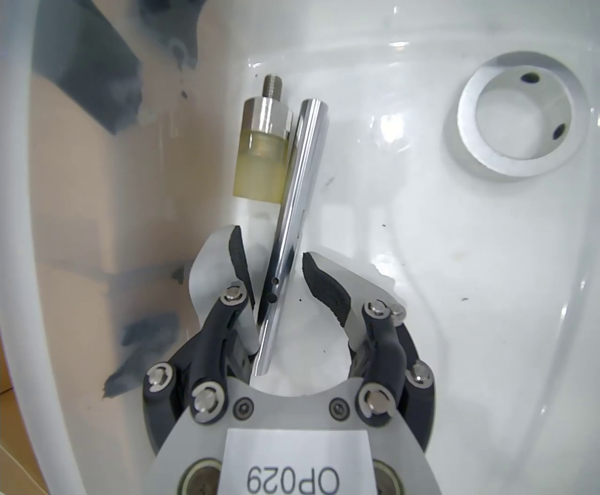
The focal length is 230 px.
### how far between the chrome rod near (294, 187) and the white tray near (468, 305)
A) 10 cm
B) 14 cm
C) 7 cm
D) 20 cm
A

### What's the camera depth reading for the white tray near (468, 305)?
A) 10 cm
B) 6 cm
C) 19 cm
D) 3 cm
A

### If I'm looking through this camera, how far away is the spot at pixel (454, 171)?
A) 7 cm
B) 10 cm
B

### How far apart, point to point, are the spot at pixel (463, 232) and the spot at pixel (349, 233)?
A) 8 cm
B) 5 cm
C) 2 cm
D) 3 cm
B

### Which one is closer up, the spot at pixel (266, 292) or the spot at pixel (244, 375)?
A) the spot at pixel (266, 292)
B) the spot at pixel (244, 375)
B

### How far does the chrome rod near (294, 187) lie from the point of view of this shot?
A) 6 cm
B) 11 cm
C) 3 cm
B

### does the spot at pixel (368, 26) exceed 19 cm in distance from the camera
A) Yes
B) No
B

